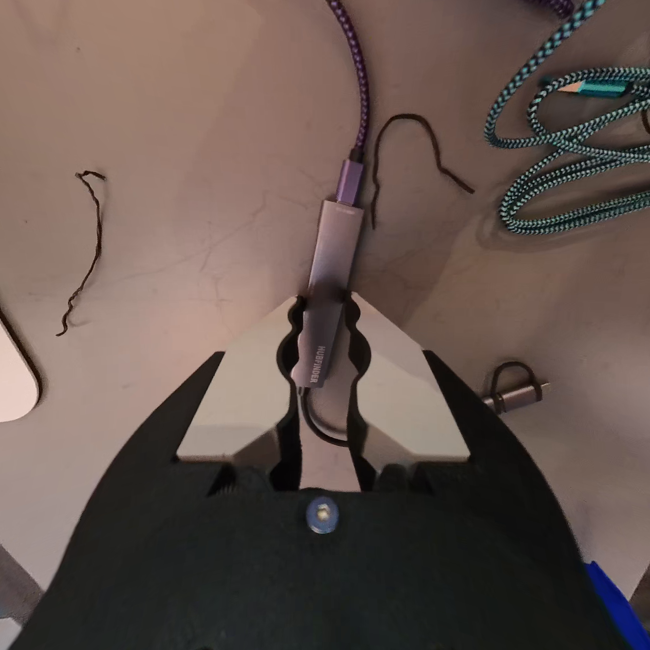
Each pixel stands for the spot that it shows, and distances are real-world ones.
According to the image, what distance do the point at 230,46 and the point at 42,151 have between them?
0.095 metres

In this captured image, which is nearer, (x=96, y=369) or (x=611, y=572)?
(x=96, y=369)

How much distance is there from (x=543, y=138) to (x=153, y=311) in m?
0.212

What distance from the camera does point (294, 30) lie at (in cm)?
11.1

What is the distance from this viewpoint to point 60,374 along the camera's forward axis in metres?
0.163

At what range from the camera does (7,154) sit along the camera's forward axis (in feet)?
0.396

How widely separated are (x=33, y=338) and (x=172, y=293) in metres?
0.084

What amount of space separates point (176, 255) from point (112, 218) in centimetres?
3.2

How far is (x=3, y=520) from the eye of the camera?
0.205m

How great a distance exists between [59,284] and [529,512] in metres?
0.209

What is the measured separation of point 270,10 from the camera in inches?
4.27

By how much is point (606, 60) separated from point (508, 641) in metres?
0.206

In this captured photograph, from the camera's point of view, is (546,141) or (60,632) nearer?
(60,632)

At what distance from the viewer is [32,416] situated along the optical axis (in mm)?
172

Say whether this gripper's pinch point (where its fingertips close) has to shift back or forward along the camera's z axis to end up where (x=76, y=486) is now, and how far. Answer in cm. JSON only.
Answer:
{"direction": "forward", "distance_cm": 4.5}

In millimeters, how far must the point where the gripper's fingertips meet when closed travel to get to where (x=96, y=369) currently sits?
144

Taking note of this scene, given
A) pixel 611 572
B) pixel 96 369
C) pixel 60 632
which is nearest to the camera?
pixel 60 632

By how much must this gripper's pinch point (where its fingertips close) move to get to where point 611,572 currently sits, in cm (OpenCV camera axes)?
(29.6, 27.1, 13.0)

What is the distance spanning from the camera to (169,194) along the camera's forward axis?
131 millimetres

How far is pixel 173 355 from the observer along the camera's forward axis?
0.534 ft

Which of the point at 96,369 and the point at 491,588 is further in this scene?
the point at 96,369

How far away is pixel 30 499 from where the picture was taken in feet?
0.651

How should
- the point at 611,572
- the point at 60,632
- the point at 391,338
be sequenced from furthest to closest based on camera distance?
1. the point at 611,572
2. the point at 391,338
3. the point at 60,632

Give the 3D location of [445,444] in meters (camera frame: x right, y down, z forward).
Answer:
(0.029, 0.028, 0.065)

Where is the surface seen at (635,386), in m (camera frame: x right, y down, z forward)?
(0.217, 0.043, 0.191)

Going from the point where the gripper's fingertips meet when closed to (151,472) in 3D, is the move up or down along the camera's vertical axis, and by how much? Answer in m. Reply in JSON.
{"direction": "down", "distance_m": 0.048}

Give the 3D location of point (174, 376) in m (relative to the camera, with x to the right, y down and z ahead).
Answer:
(-0.092, 0.032, 0.168)
